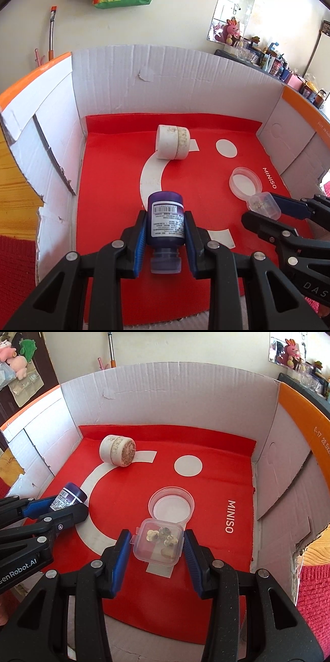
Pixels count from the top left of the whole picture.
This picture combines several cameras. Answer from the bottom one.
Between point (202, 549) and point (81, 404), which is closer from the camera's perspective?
point (202, 549)

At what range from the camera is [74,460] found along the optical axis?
20.0cm

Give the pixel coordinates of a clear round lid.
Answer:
[171, 506]

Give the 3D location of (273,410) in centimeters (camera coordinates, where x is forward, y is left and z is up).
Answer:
(11.3, -11.3, 8.7)

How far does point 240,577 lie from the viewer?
69 mm

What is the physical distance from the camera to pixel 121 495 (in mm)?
160

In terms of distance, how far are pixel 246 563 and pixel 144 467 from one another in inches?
5.78

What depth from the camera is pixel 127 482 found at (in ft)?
0.557

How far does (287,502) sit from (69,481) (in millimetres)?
236

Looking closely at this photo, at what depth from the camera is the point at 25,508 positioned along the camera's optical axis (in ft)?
0.357

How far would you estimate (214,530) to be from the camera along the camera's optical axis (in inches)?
5.18

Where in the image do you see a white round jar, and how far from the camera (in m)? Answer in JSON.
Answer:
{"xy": [117, 450], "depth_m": 0.156}

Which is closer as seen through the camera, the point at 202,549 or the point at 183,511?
the point at 202,549

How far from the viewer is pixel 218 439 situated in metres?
0.171

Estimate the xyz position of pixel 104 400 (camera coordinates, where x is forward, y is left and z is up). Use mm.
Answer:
(166, 78, 127)

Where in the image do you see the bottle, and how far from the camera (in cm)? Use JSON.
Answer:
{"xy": [69, 496], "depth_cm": 12.9}

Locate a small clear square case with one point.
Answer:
(157, 544)

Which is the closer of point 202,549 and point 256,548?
point 202,549

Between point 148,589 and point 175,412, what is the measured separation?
0.589 feet

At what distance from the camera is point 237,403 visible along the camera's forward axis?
128 millimetres

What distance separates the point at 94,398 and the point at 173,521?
0.187 meters
